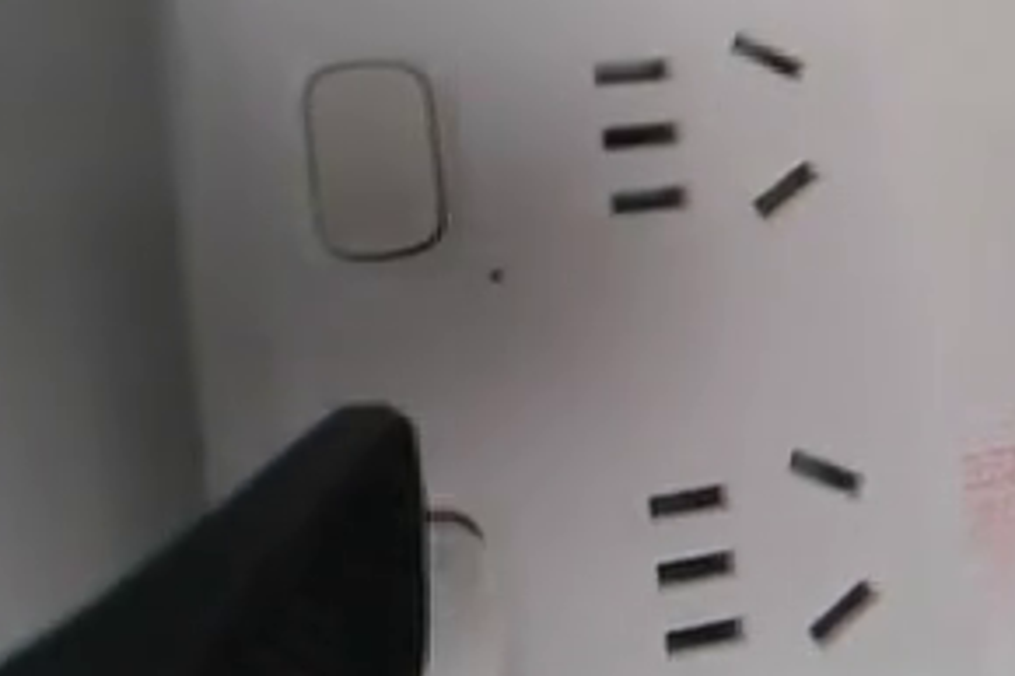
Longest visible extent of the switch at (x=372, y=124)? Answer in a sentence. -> The estimated length of the switch at (x=372, y=124) is 1.7 centimeters.
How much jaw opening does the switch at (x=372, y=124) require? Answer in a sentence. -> The switch at (x=372, y=124) has a width of 1.1 centimeters.
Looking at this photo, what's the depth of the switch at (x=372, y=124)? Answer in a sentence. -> The image puts the switch at (x=372, y=124) at a depth of 15.3 centimeters.
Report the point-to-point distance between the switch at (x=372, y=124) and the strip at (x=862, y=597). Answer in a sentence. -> Taking depth into account, the switch at (x=372, y=124) and the strip at (x=862, y=597) are 6.5 centimeters apart.
